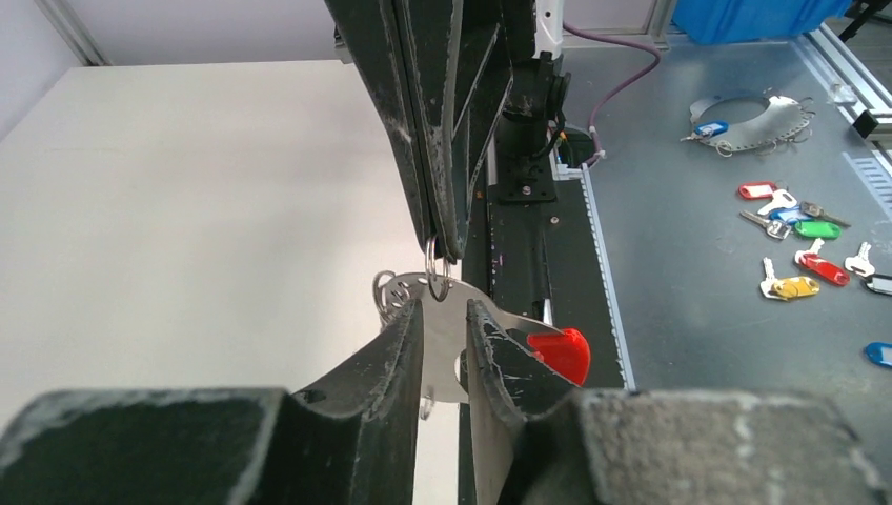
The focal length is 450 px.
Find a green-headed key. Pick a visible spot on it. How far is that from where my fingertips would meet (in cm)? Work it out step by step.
Where the fingertips would meet: at (443, 308), depth: about 14.9 cm
Green-headed key: at (809, 228), depth: about 51.1 cm
Forward = object depth - fingertip depth = 51.1 - 14.9 = 36.2 cm
Right of the fingertips: about 41.3 cm
Down from the fingertips: about -4.7 cm
Straight-line distance = sqrt(forward^2 + right^2 + down^2) = sqrt(36.2^2 + 41.3^2 + (-4.7)^2) = 55.1 cm
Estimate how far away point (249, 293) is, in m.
0.501
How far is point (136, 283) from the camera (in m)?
0.515
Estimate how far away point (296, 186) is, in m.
0.595
